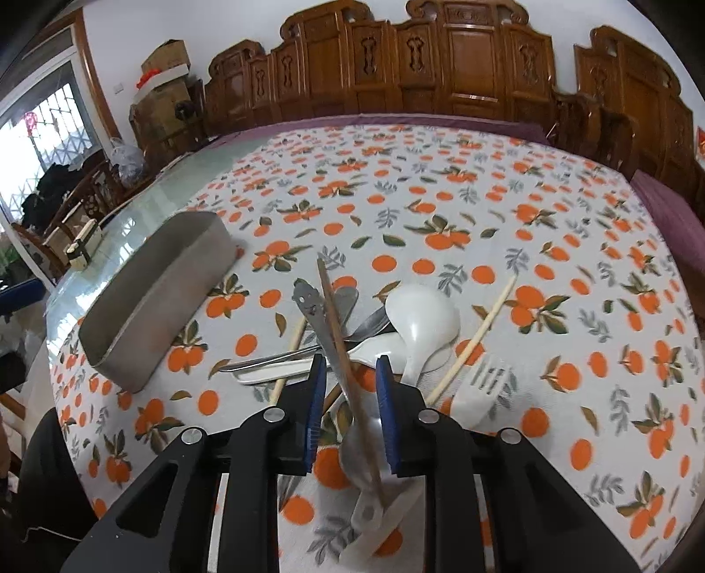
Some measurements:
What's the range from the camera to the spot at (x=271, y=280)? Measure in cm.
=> 25.0 centimetres
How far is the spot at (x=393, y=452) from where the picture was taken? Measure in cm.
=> 6.9 centimetres
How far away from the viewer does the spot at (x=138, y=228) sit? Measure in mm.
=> 472 millimetres
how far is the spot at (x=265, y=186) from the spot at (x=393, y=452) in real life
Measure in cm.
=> 43.2 centimetres
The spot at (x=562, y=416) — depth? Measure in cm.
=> 12.4 centimetres
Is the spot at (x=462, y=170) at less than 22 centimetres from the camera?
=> Nope
